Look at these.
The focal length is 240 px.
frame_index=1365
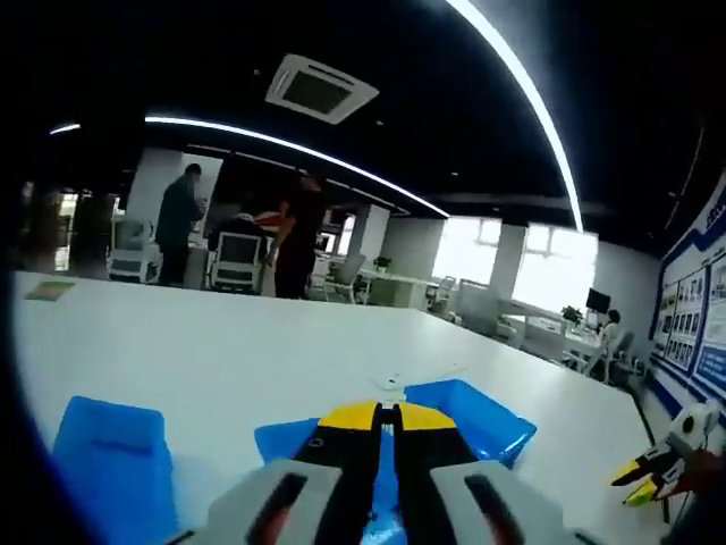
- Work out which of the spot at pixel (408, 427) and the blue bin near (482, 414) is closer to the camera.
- The spot at pixel (408, 427)
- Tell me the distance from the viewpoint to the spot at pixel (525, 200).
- 129.4 inches
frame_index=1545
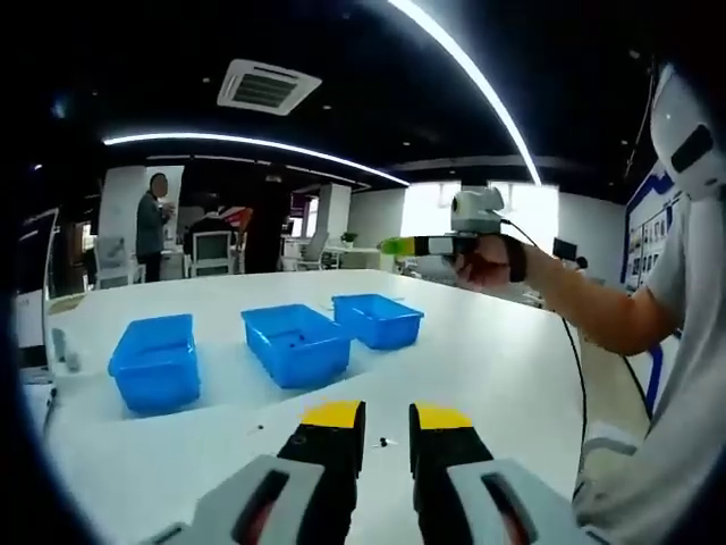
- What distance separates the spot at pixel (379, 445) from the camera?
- 7.7 inches
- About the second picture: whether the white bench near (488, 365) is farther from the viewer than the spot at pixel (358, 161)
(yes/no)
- No
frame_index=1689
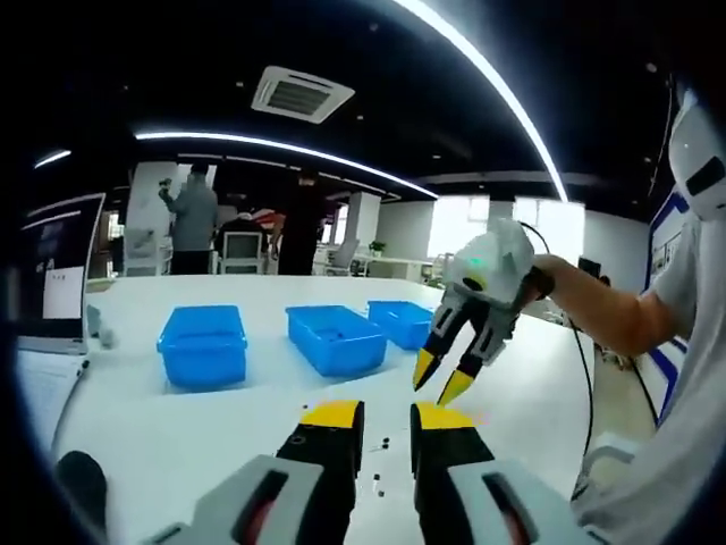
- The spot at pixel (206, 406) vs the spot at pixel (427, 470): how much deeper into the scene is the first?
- 5.2 inches
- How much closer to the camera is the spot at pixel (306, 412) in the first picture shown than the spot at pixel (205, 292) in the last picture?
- 12.2 inches
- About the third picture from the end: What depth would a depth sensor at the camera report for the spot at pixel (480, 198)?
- 151.9 inches
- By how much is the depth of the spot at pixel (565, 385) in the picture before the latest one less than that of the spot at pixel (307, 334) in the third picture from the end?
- 10.9 inches
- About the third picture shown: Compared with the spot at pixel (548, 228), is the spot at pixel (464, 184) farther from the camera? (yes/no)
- Yes
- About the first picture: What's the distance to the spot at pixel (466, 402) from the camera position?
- 13.2 inches
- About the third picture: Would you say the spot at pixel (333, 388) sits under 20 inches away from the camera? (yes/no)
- Yes
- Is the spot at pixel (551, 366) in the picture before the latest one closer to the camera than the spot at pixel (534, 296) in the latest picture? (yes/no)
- No
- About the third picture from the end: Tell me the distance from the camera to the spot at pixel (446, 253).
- 198.0 inches
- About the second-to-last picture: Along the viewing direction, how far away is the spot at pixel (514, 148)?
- 109.0 inches
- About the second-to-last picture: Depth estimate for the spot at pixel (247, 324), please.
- 12.6 inches
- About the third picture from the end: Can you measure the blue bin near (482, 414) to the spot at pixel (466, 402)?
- 1.4 inches
